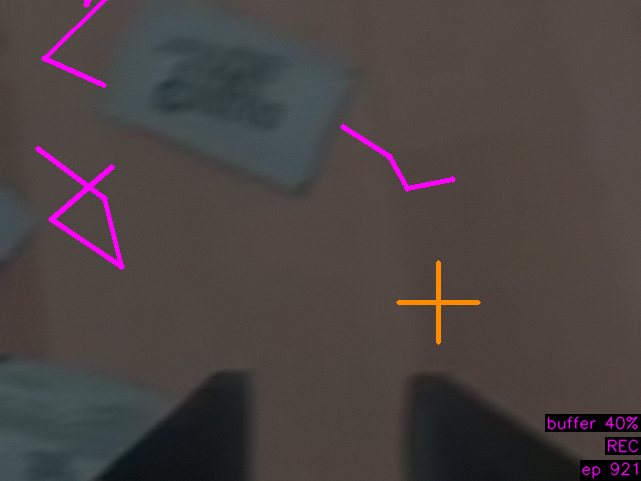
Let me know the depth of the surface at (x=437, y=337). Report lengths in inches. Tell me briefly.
Depth: 8.7 inches.
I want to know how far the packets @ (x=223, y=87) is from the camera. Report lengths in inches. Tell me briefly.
Approximately 9.3 inches.
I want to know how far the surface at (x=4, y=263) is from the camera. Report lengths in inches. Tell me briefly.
Roughly 9.4 inches from the viewpoint.
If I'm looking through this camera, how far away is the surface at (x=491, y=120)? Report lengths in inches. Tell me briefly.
Approximately 8.9 inches.
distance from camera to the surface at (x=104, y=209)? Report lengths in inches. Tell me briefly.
Estimated at 9.3 inches.
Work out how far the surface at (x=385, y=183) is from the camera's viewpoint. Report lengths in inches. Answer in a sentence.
The camera is 9.0 inches from the surface at (x=385, y=183).
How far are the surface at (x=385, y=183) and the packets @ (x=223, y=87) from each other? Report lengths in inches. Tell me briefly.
Around 1.9 inches.
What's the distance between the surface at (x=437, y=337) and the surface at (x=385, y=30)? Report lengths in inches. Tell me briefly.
About 3.0 inches apart.
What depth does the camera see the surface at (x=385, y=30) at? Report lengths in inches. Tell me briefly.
9.2 inches or so.
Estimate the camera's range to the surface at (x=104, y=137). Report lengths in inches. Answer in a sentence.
I'd say 9.5 inches.
